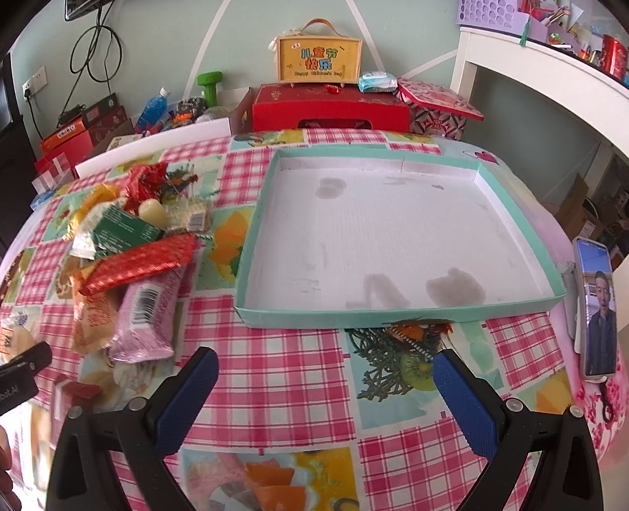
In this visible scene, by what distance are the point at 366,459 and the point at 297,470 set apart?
0.044m

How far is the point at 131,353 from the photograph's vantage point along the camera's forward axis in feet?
0.475

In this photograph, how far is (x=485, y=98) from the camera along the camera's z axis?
0.627 m

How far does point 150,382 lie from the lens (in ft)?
0.505

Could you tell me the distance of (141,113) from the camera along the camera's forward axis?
587 mm

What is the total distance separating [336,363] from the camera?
168mm

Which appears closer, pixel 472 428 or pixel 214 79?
pixel 472 428

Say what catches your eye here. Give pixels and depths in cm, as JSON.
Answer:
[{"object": "teal tray", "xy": [525, 234], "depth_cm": 23.5}, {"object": "yellow gift box", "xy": [319, 60], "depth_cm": 49.9}]

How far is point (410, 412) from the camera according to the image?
14.2cm

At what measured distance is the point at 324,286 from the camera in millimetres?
208

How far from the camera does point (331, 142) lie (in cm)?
36.7

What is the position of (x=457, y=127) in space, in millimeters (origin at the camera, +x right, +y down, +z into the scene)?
(371, -346, 547)

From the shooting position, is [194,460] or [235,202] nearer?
[194,460]

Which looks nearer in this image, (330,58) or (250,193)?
(250,193)

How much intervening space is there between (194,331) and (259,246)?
9.8 centimetres

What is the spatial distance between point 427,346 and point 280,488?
0.477ft

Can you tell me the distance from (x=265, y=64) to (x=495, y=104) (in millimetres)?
777

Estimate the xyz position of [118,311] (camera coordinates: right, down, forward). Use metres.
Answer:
(-0.167, 0.044, 0.170)
